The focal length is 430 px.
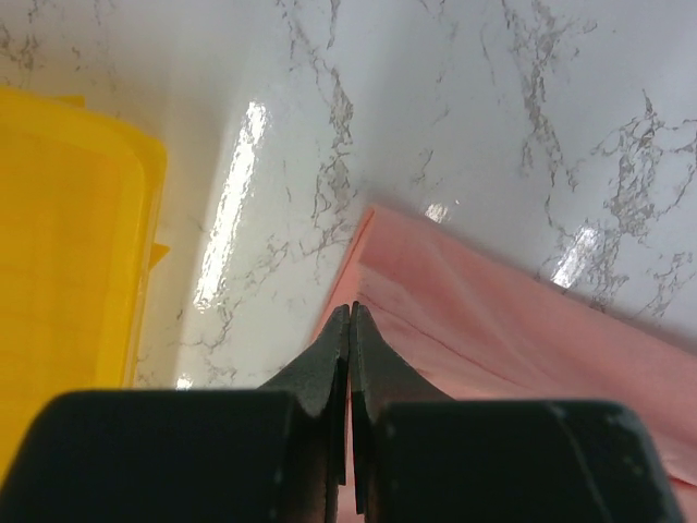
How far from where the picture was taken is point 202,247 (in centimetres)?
22.6

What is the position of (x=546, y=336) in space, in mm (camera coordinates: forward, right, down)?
(254, 115, 44)

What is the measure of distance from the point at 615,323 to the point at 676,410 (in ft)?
0.282

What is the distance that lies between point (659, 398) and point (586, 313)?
0.284 ft

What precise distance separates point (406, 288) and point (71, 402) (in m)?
0.210

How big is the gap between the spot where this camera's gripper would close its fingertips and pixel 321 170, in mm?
93

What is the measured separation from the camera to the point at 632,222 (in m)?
0.234

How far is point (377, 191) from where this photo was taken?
219 mm

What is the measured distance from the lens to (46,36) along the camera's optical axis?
0.184 metres

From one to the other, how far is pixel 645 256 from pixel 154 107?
0.896ft

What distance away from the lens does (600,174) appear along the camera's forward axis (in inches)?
8.76

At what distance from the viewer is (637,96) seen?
0.208m

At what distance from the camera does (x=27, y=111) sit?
0.137 metres

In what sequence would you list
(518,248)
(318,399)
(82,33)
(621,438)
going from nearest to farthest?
(621,438), (318,399), (82,33), (518,248)

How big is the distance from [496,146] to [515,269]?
69 millimetres

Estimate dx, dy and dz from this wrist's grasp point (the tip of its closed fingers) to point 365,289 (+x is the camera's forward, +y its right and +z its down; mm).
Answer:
(88, 8, -4)

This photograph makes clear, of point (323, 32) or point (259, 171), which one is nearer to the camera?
point (323, 32)

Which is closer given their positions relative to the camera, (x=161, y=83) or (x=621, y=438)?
(x=621, y=438)

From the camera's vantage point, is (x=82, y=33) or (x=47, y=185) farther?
(x=47, y=185)

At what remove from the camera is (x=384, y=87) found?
0.657 ft

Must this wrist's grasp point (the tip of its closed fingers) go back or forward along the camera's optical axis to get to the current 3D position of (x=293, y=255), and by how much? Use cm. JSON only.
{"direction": "forward", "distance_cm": 8.1}

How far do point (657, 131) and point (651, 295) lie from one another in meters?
0.097

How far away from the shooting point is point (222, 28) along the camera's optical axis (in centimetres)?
18.7

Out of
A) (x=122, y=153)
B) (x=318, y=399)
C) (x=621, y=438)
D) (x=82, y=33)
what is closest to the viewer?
(x=621, y=438)

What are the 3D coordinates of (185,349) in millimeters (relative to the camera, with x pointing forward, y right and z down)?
(249, -99, 50)

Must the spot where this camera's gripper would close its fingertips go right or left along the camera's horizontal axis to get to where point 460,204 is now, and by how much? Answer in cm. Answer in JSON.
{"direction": "right", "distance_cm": 5.7}

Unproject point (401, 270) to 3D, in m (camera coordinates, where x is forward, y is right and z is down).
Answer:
(0.236, 0.026, 0.004)
